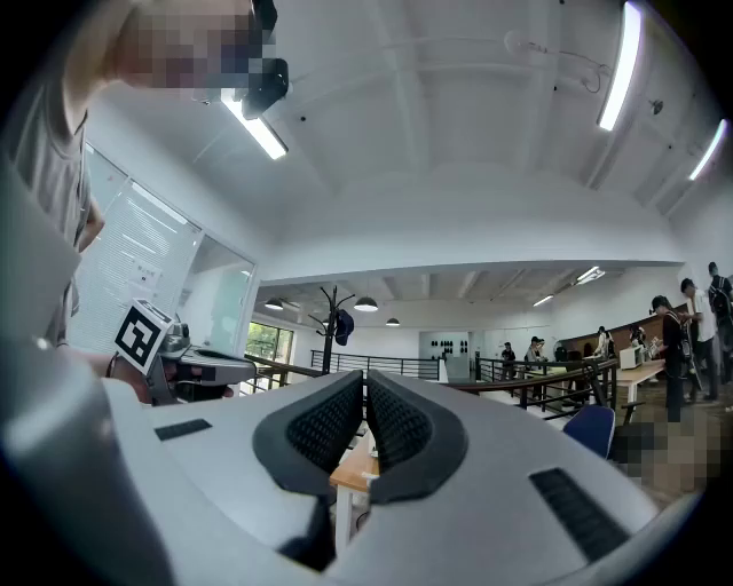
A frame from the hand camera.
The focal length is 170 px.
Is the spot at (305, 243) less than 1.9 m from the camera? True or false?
False

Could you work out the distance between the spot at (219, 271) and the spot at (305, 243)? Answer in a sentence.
I get 1.41 m.

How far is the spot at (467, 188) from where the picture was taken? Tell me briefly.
Roughly 1.86 m from the viewpoint.

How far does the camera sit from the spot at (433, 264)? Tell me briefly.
Around 1.70 m.

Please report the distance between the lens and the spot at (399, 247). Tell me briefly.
Around 1.90 m.

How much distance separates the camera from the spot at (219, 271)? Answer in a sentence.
It's 2.13 m away.

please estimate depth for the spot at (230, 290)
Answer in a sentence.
The depth is 2.23 m.

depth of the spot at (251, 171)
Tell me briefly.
Approximately 1.95 m.

